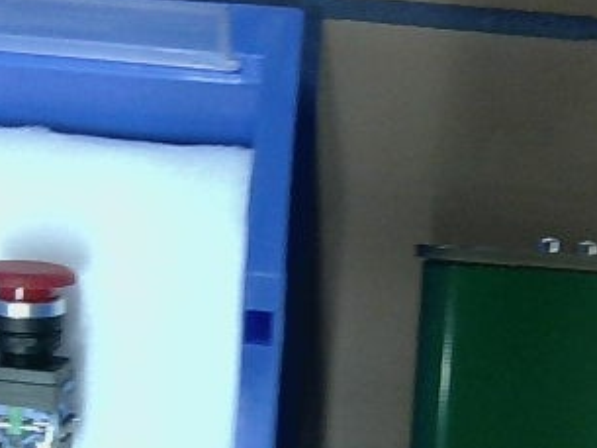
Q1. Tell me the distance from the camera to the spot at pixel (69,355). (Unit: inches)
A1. 14.6 inches.

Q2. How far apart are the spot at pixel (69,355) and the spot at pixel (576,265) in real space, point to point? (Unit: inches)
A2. 8.0 inches.

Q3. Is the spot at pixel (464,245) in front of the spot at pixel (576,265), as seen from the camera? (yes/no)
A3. No.

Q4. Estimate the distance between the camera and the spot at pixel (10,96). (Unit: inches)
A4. 14.4 inches.

